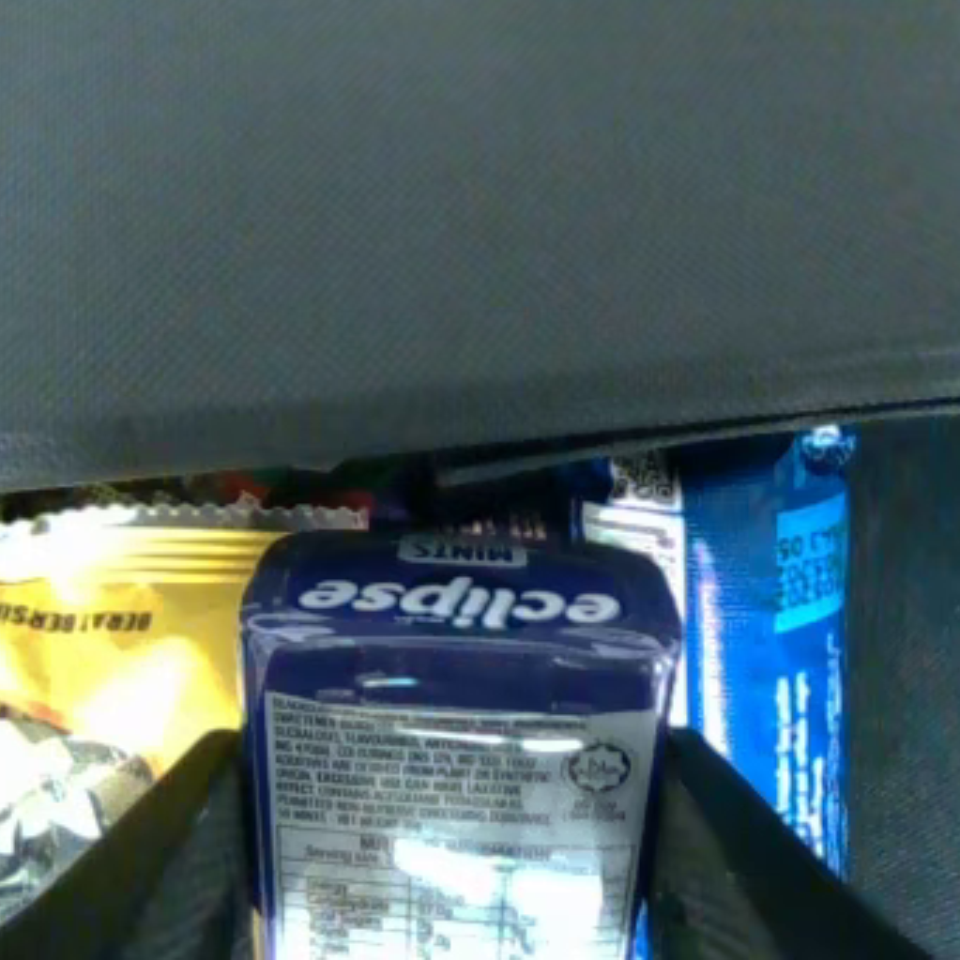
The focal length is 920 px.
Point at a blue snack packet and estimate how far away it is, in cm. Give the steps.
Location: (463, 660)
Opposite edges: (249, 746), (660, 746)
Size in pixels = 660 - 249 = 411 px
Actual size ≈ 3.7 cm
Distance from the camera = focal length × actual size / size in pixels = 920 × 3.7 / 411 = 8.3 cm
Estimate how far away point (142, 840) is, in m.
0.071
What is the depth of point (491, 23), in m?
0.096
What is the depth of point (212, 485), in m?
0.119
